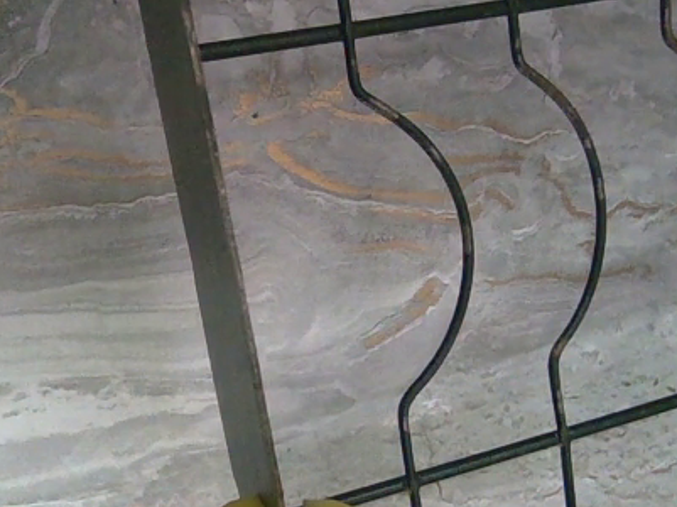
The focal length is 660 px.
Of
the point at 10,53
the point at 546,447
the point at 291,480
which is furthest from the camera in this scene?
the point at 546,447

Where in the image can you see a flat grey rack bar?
[218, 291]

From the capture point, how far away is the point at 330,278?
0.497 feet

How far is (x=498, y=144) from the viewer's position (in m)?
0.161

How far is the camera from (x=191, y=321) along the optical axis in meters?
0.143

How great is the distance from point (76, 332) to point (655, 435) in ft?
0.507

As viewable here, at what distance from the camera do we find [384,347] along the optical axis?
157 mm

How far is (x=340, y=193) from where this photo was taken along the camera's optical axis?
0.150 m

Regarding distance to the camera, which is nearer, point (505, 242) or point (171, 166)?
point (171, 166)

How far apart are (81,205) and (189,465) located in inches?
2.44

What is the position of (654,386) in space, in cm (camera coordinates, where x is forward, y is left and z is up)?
(18.3, -8.5, -3.6)

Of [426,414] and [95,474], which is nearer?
[95,474]

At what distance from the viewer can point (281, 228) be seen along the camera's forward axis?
0.147 meters

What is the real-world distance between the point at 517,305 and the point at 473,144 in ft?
0.135

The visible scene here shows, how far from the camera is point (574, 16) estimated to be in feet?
0.539

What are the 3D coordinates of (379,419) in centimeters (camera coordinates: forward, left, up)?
(15.9, -1.0, -4.0)

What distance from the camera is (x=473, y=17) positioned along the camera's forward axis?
156 millimetres

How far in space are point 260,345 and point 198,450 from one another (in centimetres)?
2.8
